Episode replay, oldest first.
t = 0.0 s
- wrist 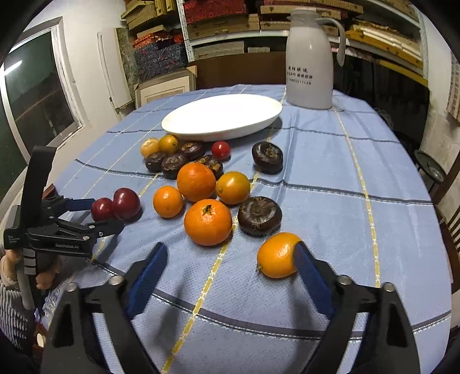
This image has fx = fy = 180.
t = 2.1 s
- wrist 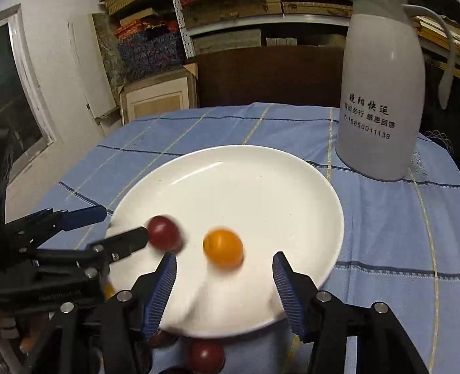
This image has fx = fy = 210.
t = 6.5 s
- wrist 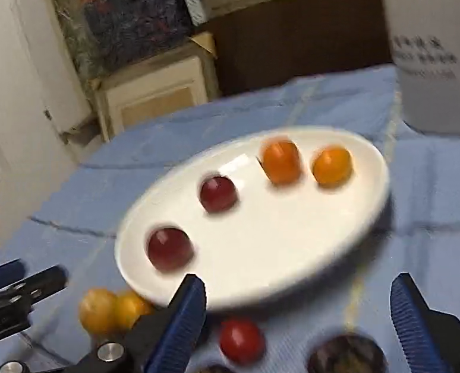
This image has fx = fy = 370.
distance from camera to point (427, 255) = 22.9 centimetres
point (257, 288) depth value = 21.9 centimetres
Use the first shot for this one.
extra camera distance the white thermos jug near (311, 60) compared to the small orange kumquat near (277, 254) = 17.9 centimetres
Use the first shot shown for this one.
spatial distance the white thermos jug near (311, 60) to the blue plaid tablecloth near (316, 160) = 29.4 centimetres
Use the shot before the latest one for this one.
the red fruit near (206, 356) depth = 11.0 centimetres
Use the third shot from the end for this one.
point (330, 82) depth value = 33.9 centimetres
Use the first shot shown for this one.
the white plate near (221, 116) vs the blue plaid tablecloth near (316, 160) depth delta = 14.6 centimetres
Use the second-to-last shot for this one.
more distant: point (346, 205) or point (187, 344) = Point (346, 205)
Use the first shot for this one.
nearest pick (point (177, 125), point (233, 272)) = Point (233, 272)
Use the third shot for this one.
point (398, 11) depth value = 31.6 centimetres
